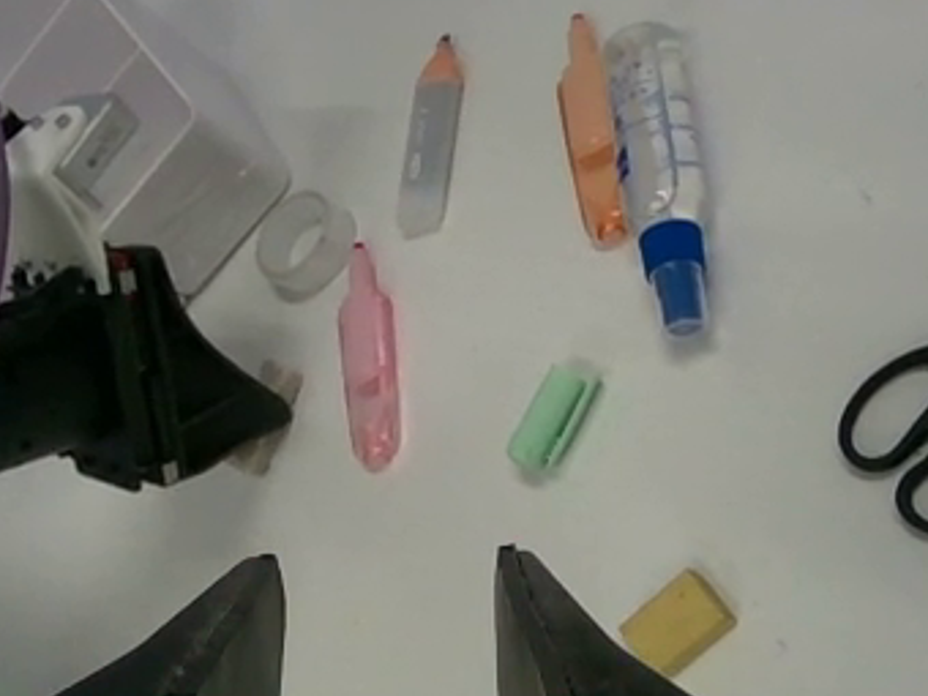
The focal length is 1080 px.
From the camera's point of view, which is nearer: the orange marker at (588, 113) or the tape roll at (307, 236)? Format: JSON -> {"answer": "orange marker"}
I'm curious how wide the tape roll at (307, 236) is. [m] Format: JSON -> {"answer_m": 0.049}
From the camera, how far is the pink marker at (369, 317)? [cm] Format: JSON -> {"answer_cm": 49.1}
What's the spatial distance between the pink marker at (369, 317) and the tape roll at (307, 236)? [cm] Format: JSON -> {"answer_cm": 8.5}
